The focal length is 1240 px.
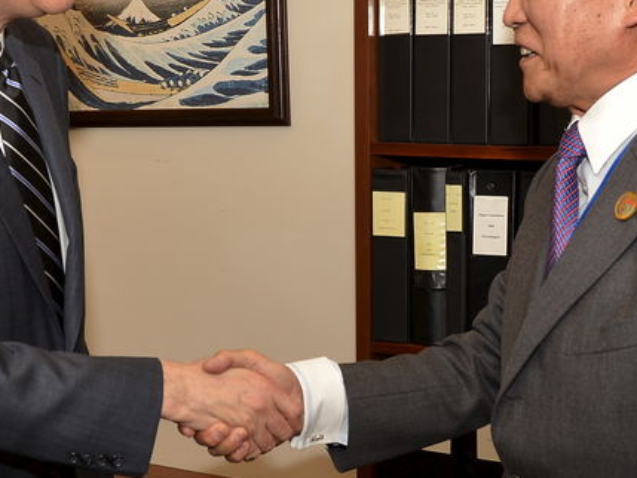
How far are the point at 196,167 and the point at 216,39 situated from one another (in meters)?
0.36

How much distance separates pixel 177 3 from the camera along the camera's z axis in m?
3.38

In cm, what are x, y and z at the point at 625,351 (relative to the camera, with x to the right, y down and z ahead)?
(38, 14, 156)

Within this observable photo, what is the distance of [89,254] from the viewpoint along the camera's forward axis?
11.9 feet

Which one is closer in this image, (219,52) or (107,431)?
(107,431)

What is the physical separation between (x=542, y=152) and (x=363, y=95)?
1.32ft

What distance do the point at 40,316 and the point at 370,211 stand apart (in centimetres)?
100

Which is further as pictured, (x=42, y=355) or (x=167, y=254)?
(x=167, y=254)

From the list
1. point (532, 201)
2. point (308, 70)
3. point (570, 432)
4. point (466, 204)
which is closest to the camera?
point (570, 432)

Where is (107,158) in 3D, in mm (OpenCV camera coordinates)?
(-615, -236, 3605)

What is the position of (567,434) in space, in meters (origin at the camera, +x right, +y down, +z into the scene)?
(0.32, 0.25, 1.62)

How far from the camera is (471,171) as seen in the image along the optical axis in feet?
8.51

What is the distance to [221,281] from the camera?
11.2ft

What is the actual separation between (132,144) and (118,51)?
27 cm

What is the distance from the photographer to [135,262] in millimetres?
3590

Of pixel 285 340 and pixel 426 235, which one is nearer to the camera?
pixel 426 235

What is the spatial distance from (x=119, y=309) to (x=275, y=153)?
0.74 m

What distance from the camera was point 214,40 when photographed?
3.32 m

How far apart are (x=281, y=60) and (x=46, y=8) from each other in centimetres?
133

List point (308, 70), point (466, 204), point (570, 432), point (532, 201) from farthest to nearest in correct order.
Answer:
1. point (308, 70)
2. point (466, 204)
3. point (532, 201)
4. point (570, 432)

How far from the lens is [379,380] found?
204 centimetres

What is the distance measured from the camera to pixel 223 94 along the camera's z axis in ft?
10.9

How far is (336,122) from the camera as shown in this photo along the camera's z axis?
315 cm
